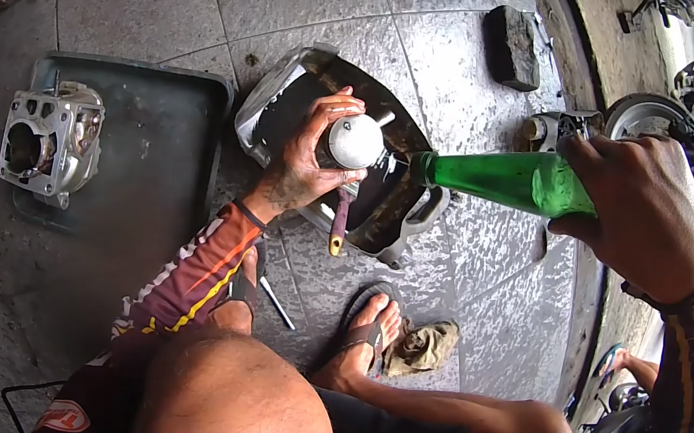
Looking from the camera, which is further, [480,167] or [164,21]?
[164,21]

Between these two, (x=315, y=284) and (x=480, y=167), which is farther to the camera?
(x=315, y=284)

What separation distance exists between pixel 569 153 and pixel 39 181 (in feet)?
1.72

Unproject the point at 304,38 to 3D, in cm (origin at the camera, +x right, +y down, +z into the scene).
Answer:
(-6.3, -28.6, 47.0)

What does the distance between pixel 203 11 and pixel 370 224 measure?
44.3 centimetres

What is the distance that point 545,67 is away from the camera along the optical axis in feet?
2.14

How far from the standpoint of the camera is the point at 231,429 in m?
0.10

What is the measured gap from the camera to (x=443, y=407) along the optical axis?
32.2cm

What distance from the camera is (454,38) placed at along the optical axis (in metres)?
0.56

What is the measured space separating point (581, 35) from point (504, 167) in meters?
1.02

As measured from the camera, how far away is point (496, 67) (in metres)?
0.57

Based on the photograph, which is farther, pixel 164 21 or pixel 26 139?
pixel 164 21

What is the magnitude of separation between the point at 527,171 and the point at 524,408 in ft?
0.82

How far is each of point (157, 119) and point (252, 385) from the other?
0.44 meters

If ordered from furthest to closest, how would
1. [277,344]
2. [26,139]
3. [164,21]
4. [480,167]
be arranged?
[277,344] > [164,21] > [26,139] > [480,167]

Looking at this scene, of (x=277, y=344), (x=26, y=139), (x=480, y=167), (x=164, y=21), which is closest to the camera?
(x=480, y=167)

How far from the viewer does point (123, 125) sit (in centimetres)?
39.9

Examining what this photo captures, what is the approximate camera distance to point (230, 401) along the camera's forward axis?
0.369ft

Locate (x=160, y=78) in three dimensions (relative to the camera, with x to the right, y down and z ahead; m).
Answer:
(-0.278, -0.205, 0.403)

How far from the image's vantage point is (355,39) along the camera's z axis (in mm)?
498

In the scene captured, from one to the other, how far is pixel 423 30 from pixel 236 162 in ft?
1.37

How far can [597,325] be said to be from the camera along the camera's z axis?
1.01m

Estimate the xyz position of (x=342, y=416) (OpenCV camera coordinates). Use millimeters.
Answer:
(2, 258, 367)
